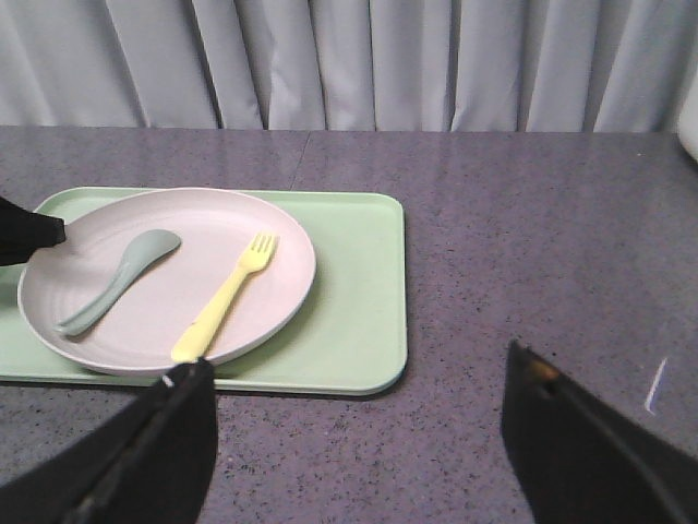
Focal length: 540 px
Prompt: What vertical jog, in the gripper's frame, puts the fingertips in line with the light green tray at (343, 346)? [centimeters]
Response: Down by 13.9 cm.

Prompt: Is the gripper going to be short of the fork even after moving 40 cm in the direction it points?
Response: Nope.

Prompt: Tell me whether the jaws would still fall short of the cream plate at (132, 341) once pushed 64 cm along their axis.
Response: Nope.

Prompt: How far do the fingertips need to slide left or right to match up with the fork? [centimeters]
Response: Left by 11.8 cm.

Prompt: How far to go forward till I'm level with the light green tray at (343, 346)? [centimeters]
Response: Approx. 25.4 cm.

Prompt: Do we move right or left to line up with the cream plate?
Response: Left.

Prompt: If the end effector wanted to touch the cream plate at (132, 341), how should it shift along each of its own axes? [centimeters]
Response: Left by 16.6 cm / down by 13.7 cm / forward by 25.8 cm.

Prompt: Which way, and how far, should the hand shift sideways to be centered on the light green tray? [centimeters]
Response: Left by 0.7 cm.

